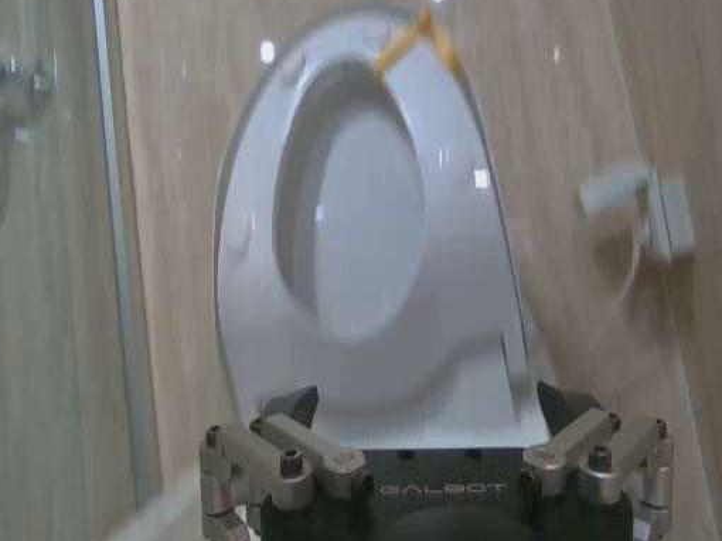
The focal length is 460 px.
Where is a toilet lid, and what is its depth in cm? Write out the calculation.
Position in the image: (365, 276)
Opposite edges: (216, 272), (499, 215)
Apparent size = √((499 - 216)² + (272 - 215)²) = 289 px
Actual size ≈ 35.9 cm
Distance from the camera = focal length × actual size / apparent size = 460 × 35.9 / 289 = 57.1 cm
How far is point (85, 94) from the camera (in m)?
1.017
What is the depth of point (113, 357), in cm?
93.3
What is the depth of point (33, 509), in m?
0.795
